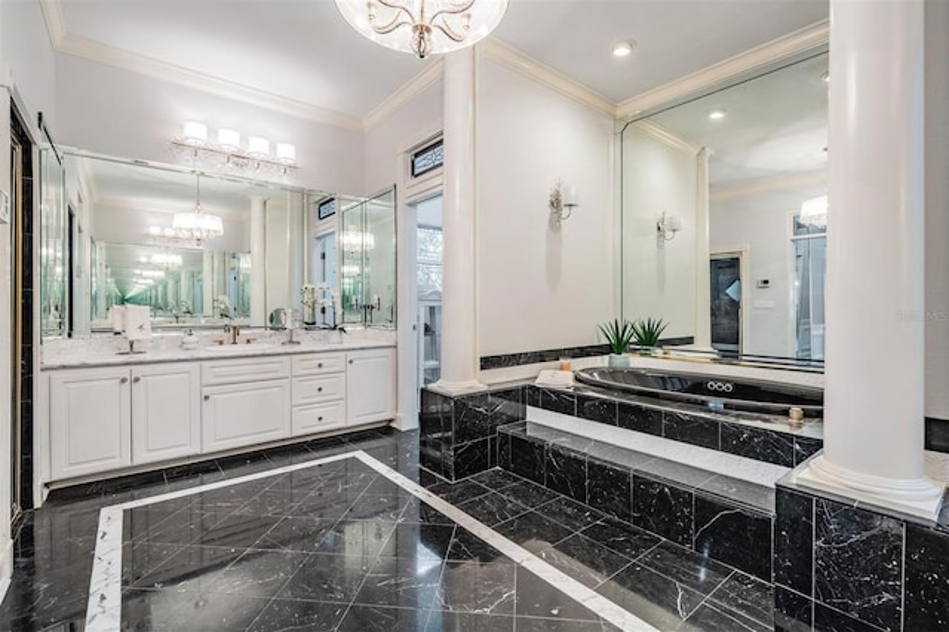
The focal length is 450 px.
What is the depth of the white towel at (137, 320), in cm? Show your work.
Edge pixels: (137, 304), (137, 339)
True size ~ 23.5 cm
Size in pixels = 339 - 304 = 35 px
Depth = focal length * true size / size in pixels = 450 * 23.5 / 35 = 302.1 cm
